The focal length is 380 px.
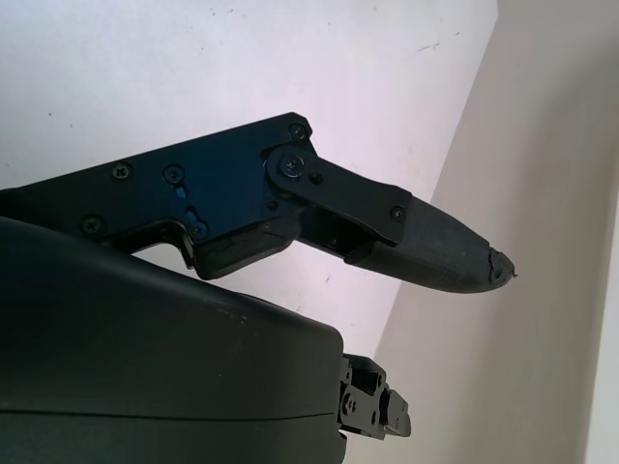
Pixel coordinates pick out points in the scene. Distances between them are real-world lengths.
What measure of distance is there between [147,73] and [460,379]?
1.769 feet

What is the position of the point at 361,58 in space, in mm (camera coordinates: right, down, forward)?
(43, -171, 371)

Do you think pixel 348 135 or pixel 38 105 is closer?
pixel 38 105

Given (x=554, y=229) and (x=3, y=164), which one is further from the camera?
(x=554, y=229)

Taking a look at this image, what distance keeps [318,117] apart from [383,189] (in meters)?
0.256

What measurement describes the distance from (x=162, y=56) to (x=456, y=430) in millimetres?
564

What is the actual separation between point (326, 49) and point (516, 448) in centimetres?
54.1

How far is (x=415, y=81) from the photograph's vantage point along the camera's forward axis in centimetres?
48.0

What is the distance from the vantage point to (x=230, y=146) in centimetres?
8.1

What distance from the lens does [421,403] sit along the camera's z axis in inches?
21.54

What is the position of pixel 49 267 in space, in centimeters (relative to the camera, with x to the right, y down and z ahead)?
(-3.6, 0.5, 5.0)

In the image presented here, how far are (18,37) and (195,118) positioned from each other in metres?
0.090

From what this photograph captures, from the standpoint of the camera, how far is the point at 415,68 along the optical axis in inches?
18.63

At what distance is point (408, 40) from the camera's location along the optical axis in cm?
44.8

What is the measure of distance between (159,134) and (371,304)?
359mm

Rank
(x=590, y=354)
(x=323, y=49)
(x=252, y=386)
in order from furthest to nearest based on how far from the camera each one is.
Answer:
(x=590, y=354), (x=323, y=49), (x=252, y=386)

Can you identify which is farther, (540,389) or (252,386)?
(540,389)

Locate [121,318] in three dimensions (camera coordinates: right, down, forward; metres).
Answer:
(-0.029, 0.013, 0.056)

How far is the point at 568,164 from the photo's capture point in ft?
1.946

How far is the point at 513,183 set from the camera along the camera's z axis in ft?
1.991

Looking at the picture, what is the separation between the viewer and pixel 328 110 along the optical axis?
13.42 inches

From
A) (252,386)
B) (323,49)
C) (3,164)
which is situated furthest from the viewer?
(323,49)

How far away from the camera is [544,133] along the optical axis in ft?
2.031
